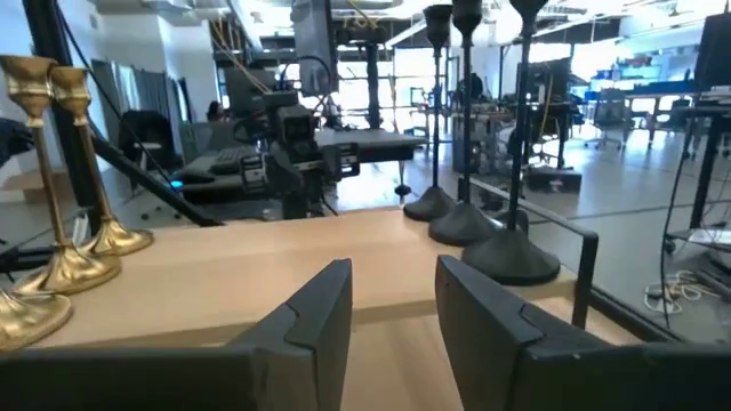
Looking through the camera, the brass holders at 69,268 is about 26.7 cm away.
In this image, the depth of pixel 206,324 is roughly 22.1 cm.
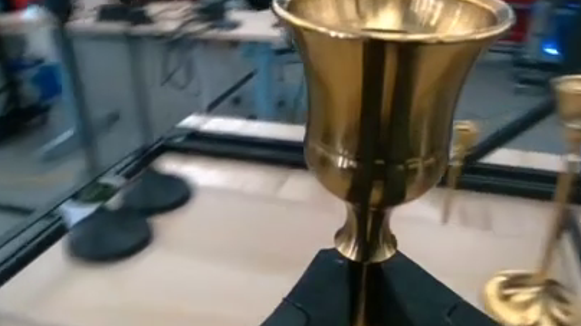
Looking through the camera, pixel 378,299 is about 8.7 cm away.
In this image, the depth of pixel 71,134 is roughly 296.5 cm.
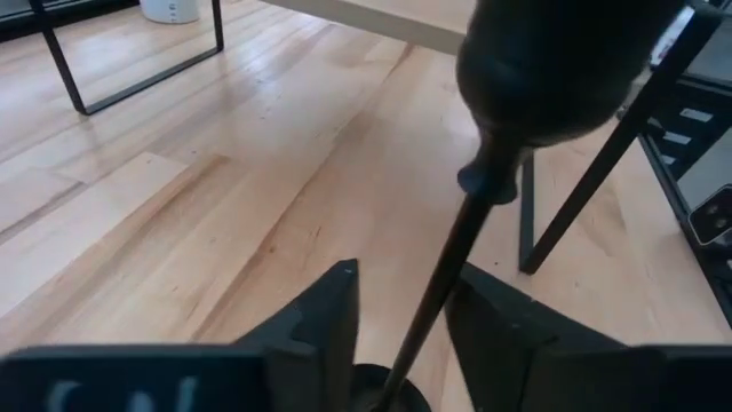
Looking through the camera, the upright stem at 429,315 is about 9.4 cm away.
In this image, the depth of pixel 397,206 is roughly 30.8 cm.
